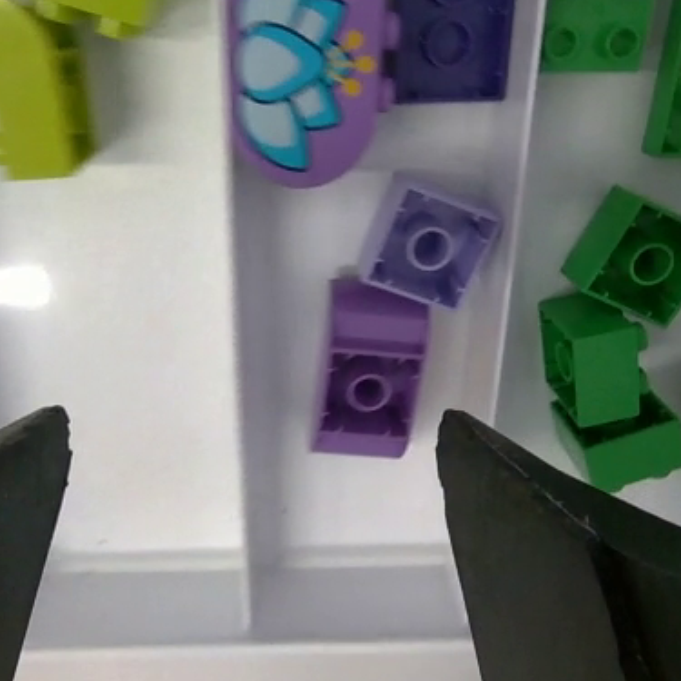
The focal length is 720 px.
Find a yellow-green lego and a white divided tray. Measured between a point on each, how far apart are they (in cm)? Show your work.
Yellow-green lego: at (29, 80), depth: about 18.0 cm
White divided tray: at (142, 293), depth: about 23.9 cm
Gap across the image: about 5.4 cm
Depth gap = 23.9 - 18.0 = 5.9 cm
Straight-line distance = sqrt(gap across the image^2 + depth gap^2) = sqrt(5.4^2 + 5.9^2) = 8.0 cm
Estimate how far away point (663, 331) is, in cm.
24.3
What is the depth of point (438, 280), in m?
0.216
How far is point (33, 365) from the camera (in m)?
0.250
